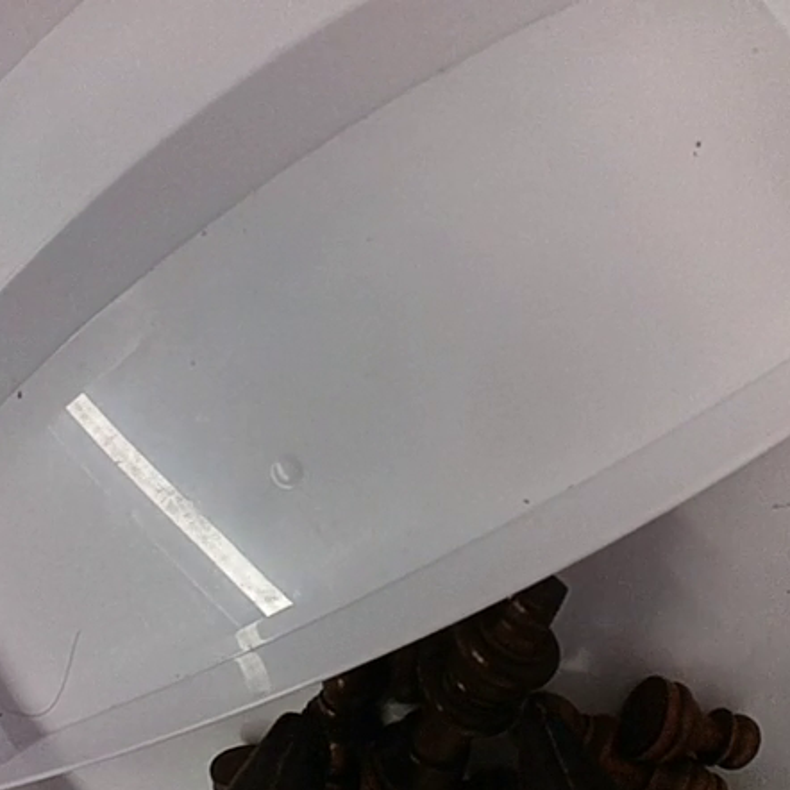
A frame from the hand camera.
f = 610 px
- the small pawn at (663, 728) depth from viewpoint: 9.1cm
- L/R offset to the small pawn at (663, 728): 4.3cm to the right
